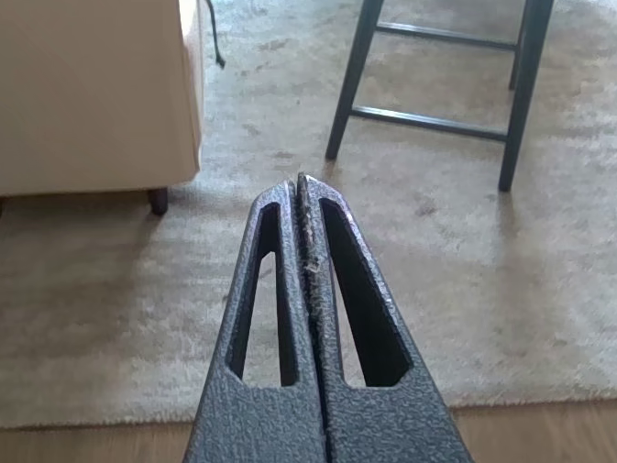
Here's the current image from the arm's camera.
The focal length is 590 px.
closer to camera (the spot at <104, 237> vs the spot at <415, 32>) - The spot at <104, 237>.
the spot at <65, 291> depth value - 107.4 cm.
the spot at <113, 89> depth value - 88.9 cm.
distance camera to the spot at <542, 297> - 112.5 cm.
distance from camera to the spot at <158, 244> - 115.5 cm.
the spot at <71, 338> depth (from camera) - 101.3 cm.
distance from the spot at <113, 89> to the spot at <158, 244> - 36.4 cm.
